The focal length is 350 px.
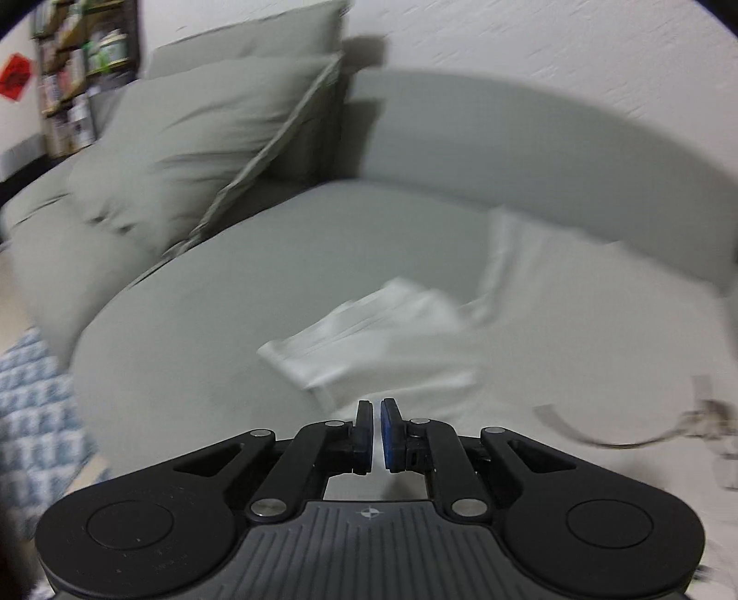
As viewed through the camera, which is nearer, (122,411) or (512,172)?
(122,411)

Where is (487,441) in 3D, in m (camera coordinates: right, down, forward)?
(0.032, 0.032, 0.091)

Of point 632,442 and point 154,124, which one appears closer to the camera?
point 632,442

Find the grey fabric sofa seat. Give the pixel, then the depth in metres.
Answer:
[208,323], 0.293 metres

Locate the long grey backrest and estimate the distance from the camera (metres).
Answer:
[508,143], 0.507 metres

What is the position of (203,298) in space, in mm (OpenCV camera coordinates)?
(-173, -29, 323)

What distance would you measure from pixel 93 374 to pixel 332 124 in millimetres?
640

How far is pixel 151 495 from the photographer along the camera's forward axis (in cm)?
5.6

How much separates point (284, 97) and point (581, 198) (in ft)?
1.725

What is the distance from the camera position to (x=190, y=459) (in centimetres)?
7.4

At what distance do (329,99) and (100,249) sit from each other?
1.682 ft

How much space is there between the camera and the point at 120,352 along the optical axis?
0.259 meters

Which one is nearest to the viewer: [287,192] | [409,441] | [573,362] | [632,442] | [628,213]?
[409,441]

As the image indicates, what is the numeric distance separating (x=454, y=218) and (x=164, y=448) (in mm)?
449

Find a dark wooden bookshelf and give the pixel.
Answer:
[79, 69]

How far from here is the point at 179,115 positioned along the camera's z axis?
18.70 inches

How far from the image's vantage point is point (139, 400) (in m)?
0.223

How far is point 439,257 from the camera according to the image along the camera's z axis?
38.3 centimetres

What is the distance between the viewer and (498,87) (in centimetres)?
48.2

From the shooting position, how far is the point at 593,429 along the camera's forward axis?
0.200m
